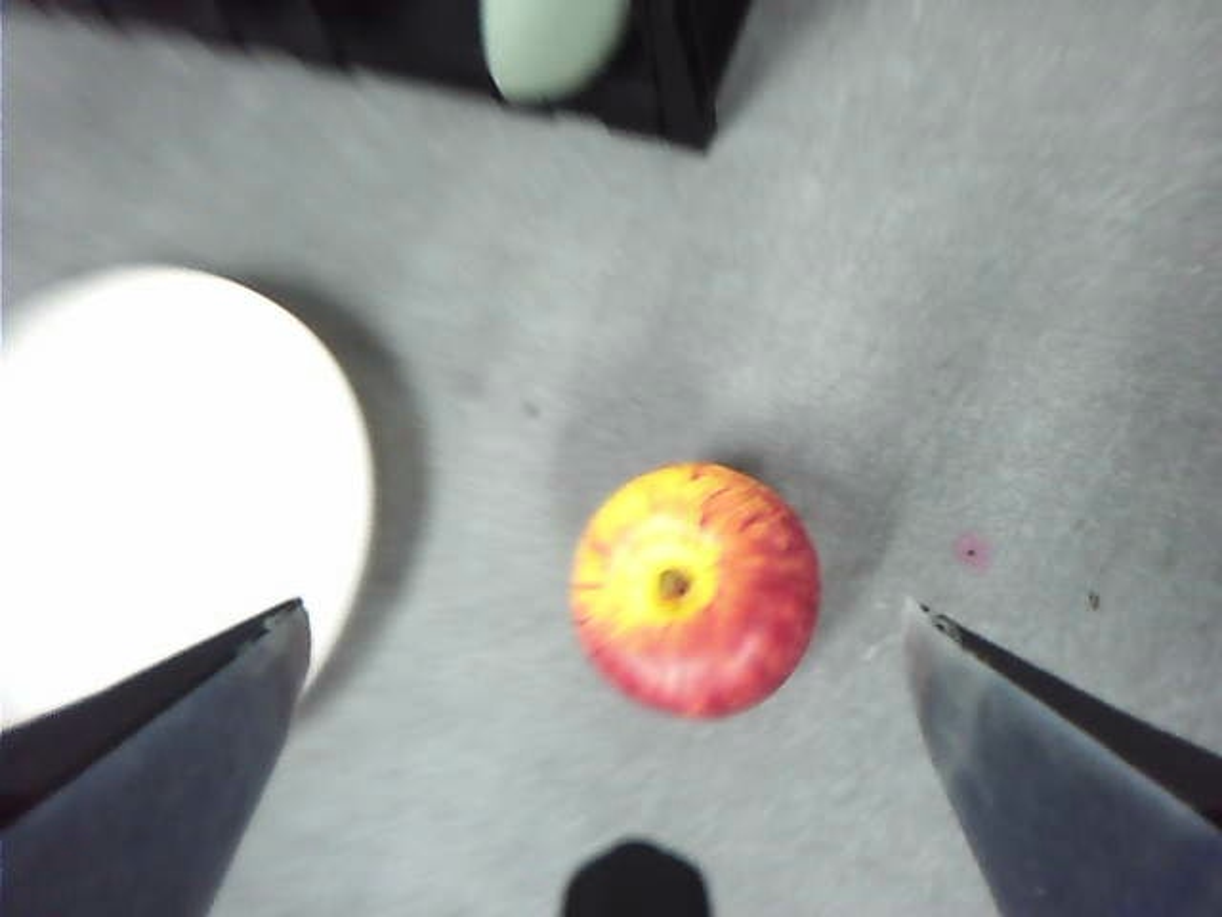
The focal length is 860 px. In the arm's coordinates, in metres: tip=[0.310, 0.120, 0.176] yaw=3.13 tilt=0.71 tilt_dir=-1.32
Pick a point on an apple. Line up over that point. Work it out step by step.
Apple: at (697, 589)
Going straight down, the gripper lands at: (704, 666)
Offset right in the image ≈ -0.001 m
Offset up in the image ≈ 0.020 m
Image right, in the arm's axes = (cos(yaw), sin(yaw)) = (cos(3.13), sin(3.13)) = (-1.000, 0.012)
Image up, in the arm's axes = (-sin(yaw), cos(yaw)) = (-0.012, -1.000)
Move = offset right * image right + offset up * image up = -0.001 * (-1.000, 0.012) + 0.020 * (-0.012, -1.000) = (0.001, -0.020) m
Target = tip + move = (0.310, 0.120) + (0.001, -0.020) = (0.311, 0.100) m
Length of the move = sqrt(0.001^2 + (-0.020)^2) = 0.02002 m
Lined up before moving (within 0.02 m)? 0.02002 >= 0.02, so no
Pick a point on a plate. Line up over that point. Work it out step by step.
Plate: at (163, 478)
Going straight down, the gripper lands at: (704, 666)
Offset right in the image ≈ -0.218 m
Offset up in the image ≈ 0.076 m
Image right, in the arm's axes = (cos(yaw), sin(yaw)) = (cos(3.13), sin(3.13)) = (-1.000, 0.012)
Image up, in the arm's axes = (-sin(yaw), cos(yaw)) = (-0.012, -1.000)
Move = offset right * image right + offset up * image up = -0.218 * (-1.000, 0.012) + 0.076 * (-0.012, -1.000) = (0.217, -0.079) m
Target = tip + move = (0.310, 0.120) + (0.217, -0.079) = (0.527, 0.041) m
Length of the move = sqrt(0.217^2 + (-0.079)^2) = 0.231 m
Lined up before moving (within 0.02 m)? 0.231 >= 0.02, so no
